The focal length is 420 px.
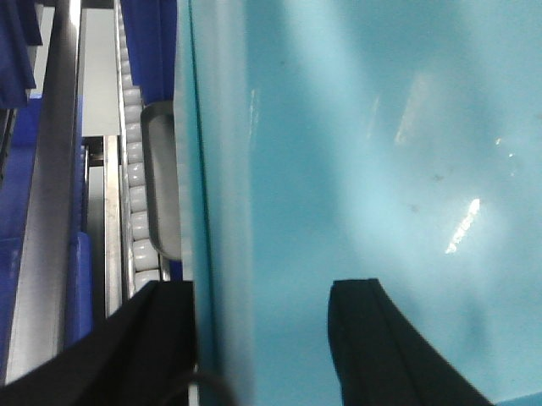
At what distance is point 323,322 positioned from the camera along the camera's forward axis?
201 millimetres

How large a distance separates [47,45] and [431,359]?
0.59 m

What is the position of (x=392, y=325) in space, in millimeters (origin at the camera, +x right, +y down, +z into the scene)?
(27, 29, 87)

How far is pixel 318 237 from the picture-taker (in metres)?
0.21

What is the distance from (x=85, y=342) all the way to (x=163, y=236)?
370 millimetres

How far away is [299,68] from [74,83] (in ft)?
1.26

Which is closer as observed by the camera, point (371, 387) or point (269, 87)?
point (371, 387)

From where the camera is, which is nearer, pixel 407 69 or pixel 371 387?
pixel 371 387

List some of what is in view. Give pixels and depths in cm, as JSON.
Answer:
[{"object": "held bin", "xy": [339, 169], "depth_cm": 21.5}]

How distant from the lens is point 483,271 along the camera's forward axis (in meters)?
0.20

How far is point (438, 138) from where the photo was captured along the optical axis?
8.46 inches

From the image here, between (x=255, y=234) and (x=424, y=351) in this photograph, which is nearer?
(x=424, y=351)

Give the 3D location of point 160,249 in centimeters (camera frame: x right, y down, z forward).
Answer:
(-10.5, 6.9, 43.6)

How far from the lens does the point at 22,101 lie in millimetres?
490

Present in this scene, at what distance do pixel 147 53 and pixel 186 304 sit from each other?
0.42m

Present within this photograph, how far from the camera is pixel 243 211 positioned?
0.21m

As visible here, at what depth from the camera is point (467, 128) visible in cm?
21.4

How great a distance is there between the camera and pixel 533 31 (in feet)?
0.69
